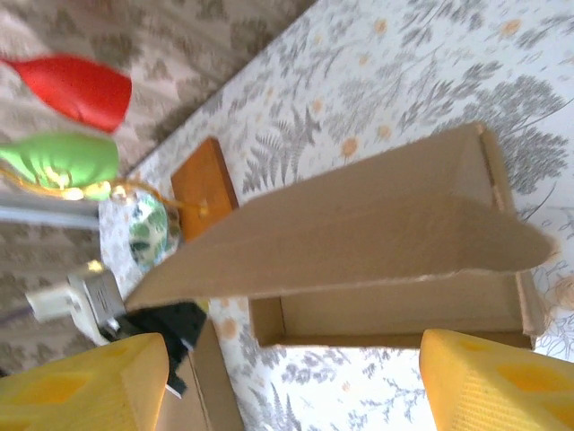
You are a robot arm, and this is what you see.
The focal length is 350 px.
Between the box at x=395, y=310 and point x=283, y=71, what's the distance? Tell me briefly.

About 14.2 inches apart.

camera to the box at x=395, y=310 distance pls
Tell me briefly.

Looks like 13.7 inches.

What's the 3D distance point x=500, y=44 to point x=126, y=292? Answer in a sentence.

I get 28.6 inches.

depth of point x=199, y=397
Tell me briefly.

Approximately 18.0 inches.

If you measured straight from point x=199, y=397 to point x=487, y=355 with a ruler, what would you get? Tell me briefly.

Approximately 18.3 inches.

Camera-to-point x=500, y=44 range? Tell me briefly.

About 12.9 inches.

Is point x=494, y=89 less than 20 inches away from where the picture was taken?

Yes

